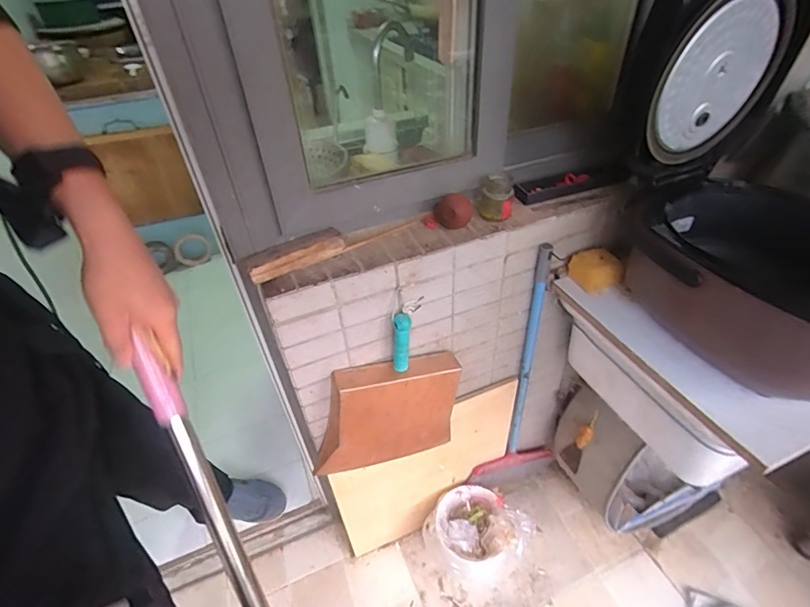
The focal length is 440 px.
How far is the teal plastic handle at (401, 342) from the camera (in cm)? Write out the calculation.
Edge pixels: (401, 311), (401, 373)
True size ≈ 10.3 cm
Apparent size = 373 - 311 = 62 px
Distance from the camera = focal length × true size / apparent size = 440 × 10.3 / 62 = 73.1 cm
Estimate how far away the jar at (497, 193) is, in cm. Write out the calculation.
Edge pixels: (495, 172), (495, 222)
True size ≈ 8.1 cm
Apparent size = 222 - 172 = 50 px
Distance from the camera = focal length × true size / apparent size = 440 × 8.1 / 50 = 71.3 cm
